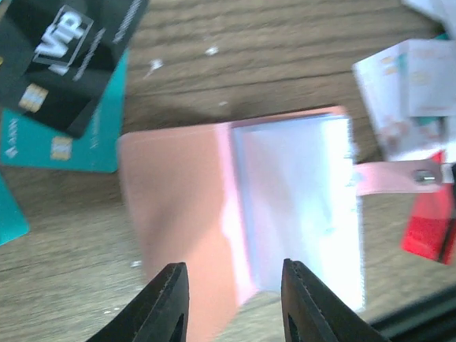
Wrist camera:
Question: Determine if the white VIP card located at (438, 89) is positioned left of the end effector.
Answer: No.

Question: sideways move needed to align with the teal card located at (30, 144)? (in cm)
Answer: Roughly 10.1 cm to the left.

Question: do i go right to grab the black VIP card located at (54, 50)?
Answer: No.

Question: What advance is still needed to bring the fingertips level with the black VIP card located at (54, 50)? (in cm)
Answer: Looks like 9.1 cm.

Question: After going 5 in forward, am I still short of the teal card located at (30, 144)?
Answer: No.

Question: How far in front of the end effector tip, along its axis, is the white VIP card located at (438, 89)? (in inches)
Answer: 6.1 in ahead.

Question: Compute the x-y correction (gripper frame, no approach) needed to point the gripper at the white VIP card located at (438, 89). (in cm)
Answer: Go 14.9 cm to the right and 2.9 cm up.

